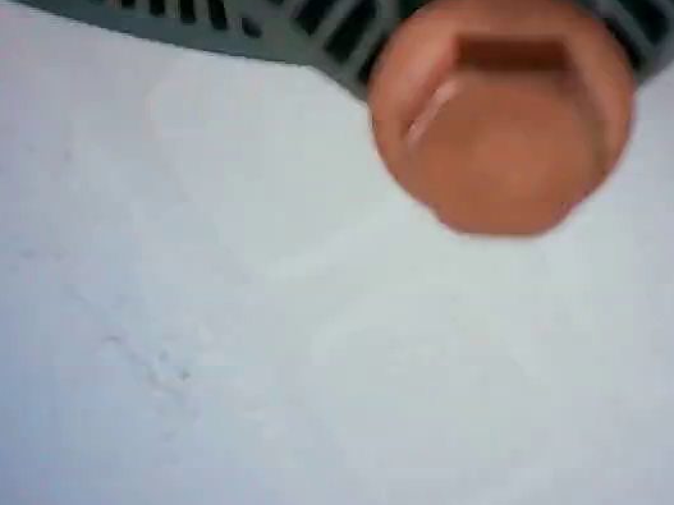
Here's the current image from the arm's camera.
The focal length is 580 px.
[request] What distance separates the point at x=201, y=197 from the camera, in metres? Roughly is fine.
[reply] 0.24
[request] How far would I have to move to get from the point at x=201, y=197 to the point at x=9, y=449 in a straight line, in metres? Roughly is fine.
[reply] 0.11
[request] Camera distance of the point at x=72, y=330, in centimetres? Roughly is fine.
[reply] 22
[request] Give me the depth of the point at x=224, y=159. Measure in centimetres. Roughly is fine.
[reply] 25
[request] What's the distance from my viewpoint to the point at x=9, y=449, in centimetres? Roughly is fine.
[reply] 21
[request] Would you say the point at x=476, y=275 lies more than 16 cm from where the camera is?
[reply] yep
